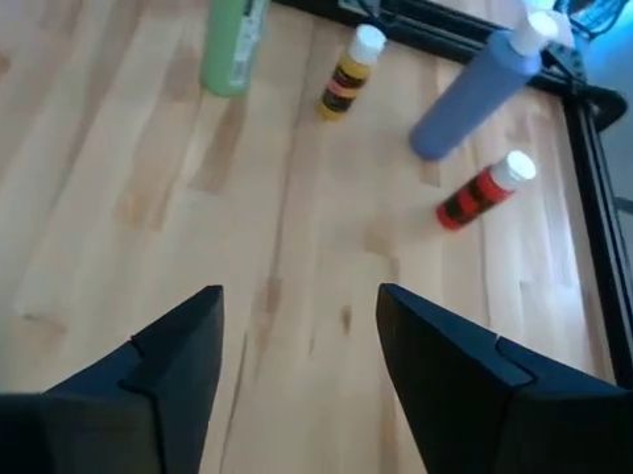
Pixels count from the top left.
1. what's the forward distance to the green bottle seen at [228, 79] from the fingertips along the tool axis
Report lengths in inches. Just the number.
13.8
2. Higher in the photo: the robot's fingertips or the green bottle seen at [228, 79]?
the green bottle seen at [228, 79]
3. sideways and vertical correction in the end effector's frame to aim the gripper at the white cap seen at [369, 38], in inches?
right by 3.0 / up by 3.3
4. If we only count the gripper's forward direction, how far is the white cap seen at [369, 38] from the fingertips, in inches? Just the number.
12.5
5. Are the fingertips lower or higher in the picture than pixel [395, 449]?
higher
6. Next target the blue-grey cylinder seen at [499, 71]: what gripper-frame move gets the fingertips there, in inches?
right by 7.1 / up by 2.2 / forward by 11.3
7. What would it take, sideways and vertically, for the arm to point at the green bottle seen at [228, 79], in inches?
left by 2.0 / up by 1.9
